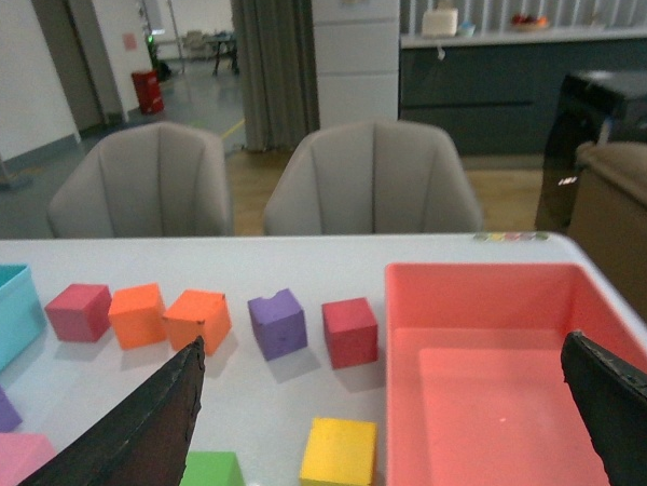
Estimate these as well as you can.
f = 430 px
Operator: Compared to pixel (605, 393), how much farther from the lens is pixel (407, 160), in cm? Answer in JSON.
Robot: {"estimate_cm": 91}
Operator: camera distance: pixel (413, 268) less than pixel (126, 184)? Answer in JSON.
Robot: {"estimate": true}
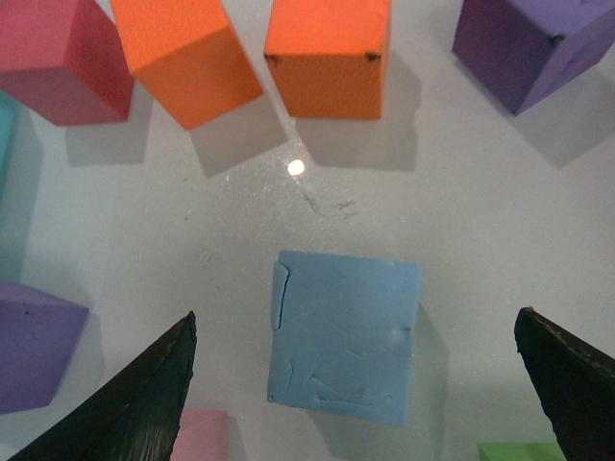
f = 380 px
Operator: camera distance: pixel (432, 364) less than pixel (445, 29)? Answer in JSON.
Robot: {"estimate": true}
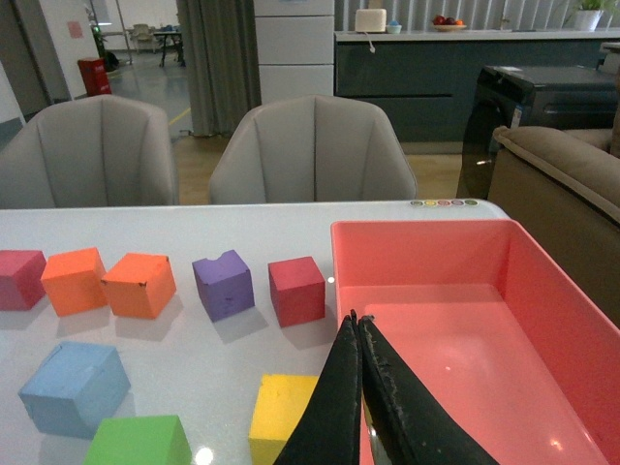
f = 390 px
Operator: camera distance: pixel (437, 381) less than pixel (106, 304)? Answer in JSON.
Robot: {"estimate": true}
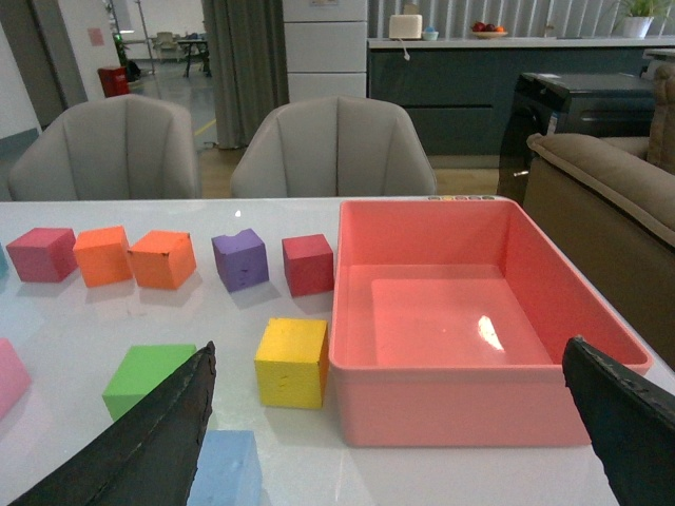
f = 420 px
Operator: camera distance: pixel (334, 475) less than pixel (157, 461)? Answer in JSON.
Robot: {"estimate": false}
